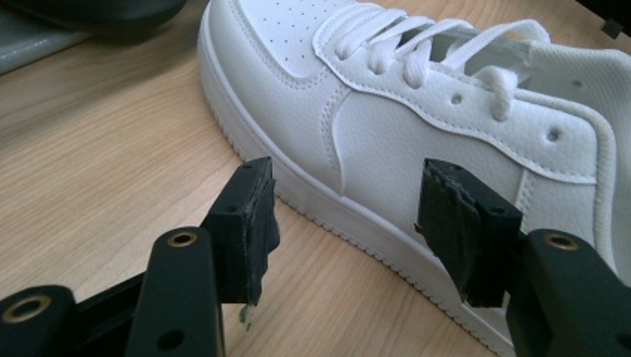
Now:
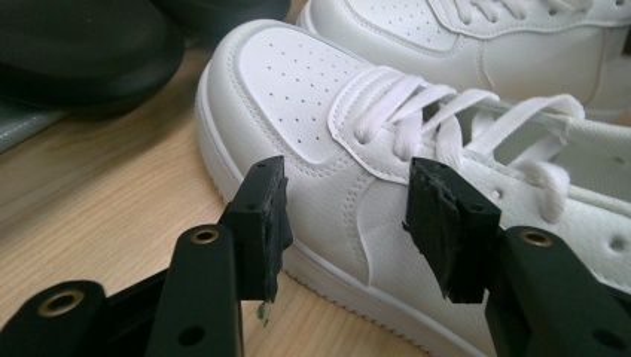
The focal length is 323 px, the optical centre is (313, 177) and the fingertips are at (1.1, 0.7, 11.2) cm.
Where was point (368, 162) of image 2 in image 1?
[345, 75]
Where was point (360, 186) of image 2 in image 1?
[337, 97]
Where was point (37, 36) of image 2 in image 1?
out of view
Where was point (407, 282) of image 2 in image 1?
[377, 190]
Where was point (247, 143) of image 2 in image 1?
[240, 60]
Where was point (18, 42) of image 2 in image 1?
out of view
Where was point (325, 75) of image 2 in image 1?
[315, 5]
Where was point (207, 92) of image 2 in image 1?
[209, 19]
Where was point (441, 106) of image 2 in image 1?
[418, 32]
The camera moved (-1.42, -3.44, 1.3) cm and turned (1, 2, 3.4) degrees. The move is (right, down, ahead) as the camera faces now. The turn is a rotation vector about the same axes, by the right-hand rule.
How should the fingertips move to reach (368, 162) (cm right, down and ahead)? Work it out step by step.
Match in image 1: (345, 75)
Lens distortion: small
Corrected for the turn = (345, 75) rotated by (-1, -2, -3.4) degrees = (328, 80)
Shift in y = 80 - 162 = -82 px
Pixels from centre = 80 - 177 = -97 px
Depth = (focal length * move down - pixels from centre * move ahead) / shift = (323 * (-3.44) - (-97) * 1.3) / (-82) = (-1111.12 - (-126.1)) / (-82) = -985.02 / (-82) = 12.0 cm
Right of the camera = (x - centre x) * depth / focal length = (368 - 313) * 12.0 / 323 = 2.0 cm
Down from the camera = (y - centre y) * depth / focal length = (162 - 177) * 12.0 / 323 = -0.6 cm
Offset = (right, down, depth) - fingertips = (2.0, -0.6, 12.0) - (1.1, 0.7, 11.2) = (0.9, -1.3, 0.8) cm
Would the fingertips close on that exact spot? maybe
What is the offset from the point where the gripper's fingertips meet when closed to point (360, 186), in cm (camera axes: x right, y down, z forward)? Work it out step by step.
Match in image 1: (337, 97)
Lens distortion: small
Corrected for the turn = (337, 97) rotated by (-1, -2, -3.4) degrees = (321, 102)
Shift in y = 102 - 186 = -84 px
Pixels from centre = 102 - 177 = -75 px
Depth = (focal length * move down - pixels from centre * move ahead) / shift = (323 * (-3.44) - (-75) * 1.3) / (-84) = (-1111.12 - (-97.5)) / (-84) = -1013.62 / (-84) = 12.1 cm
Right of the camera = (x - centre x) * depth / focal length = (360 - 313) * 12.1 / 323 = 1.8 cm
Down from the camera = (y - centre y) * depth / focal length = (186 - 177) * 12.1 / 323 = 0.3 cm
Offset = (right, down, depth) - fingertips = (1.8, 0.3, 12.1) - (1.1, 0.7, 11.2) = (0.7, -0.4, 0.9) cm
Would the fingertips close on that exact spot? maybe
